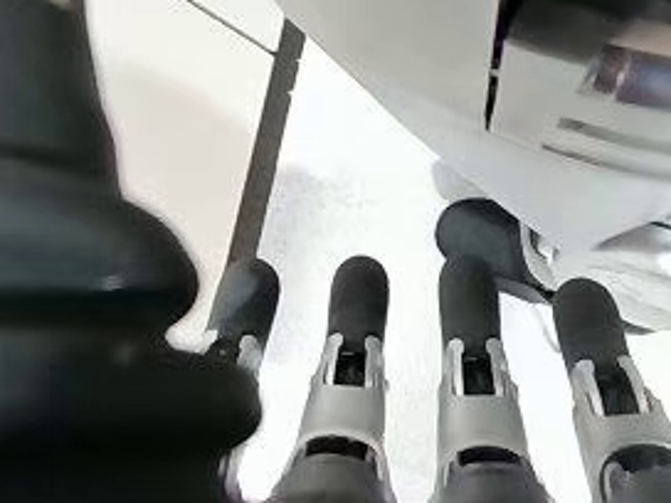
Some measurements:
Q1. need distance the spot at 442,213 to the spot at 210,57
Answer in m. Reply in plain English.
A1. Straight line: 0.202 m.

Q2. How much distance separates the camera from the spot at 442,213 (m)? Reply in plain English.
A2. 0.562 m or so.

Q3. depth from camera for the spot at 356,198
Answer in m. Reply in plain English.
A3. The depth is 0.574 m.

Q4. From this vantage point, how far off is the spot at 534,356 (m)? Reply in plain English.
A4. It's roughly 0.555 m from the lens.

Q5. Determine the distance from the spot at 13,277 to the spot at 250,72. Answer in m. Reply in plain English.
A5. Best guess: 0.495 m.

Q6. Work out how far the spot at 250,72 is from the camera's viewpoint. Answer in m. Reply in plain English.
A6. About 0.532 m from the camera.

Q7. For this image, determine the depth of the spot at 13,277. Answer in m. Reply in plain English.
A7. Estimated at 0.055 m.

